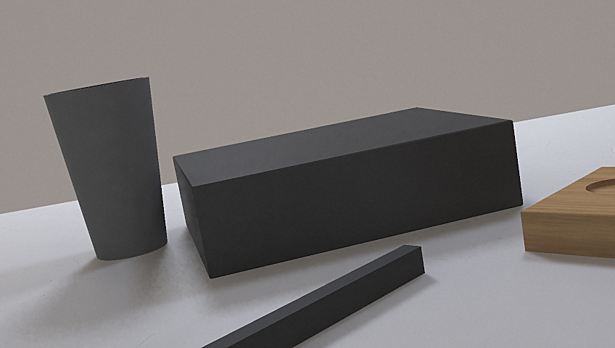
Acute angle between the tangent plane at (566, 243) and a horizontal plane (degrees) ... 90
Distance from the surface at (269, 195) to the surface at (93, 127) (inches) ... 5.0
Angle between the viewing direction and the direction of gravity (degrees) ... 80
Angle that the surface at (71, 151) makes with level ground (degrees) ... 85
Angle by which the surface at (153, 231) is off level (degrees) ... 85
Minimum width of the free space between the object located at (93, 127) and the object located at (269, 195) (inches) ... 0.4
